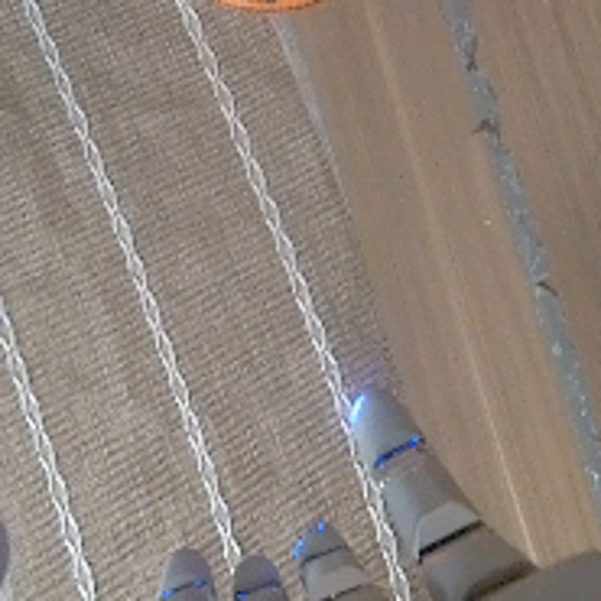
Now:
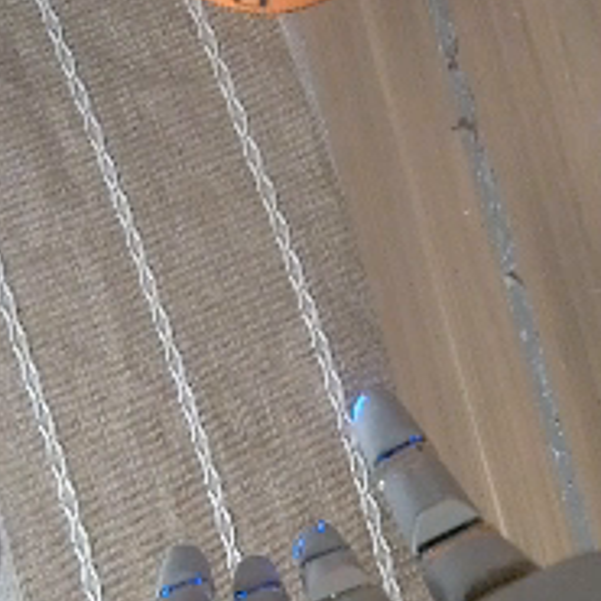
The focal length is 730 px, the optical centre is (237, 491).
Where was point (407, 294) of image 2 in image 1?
[422, 311]
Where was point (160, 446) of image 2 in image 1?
[166, 476]
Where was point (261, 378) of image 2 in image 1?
[269, 403]
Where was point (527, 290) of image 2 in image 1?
[561, 300]
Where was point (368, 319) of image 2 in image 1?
[379, 340]
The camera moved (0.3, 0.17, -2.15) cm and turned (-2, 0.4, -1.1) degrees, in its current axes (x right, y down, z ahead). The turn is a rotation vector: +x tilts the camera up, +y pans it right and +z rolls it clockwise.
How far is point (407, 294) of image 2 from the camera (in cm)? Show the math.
In image 1: (422, 311)
Lens distortion: small, but non-square pixels can throw off triangulation
Depth ≈ 42.9 cm
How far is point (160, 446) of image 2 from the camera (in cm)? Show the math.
In image 1: (166, 476)
Lens distortion: small
With the camera's turn undone = (166, 476) rotated by (2, -0.4, 1.1) degrees = (161, 449)
Parallax in y = 449 - 446 = 3 px, too small to triangulate
Depth ≈ 52.5 cm
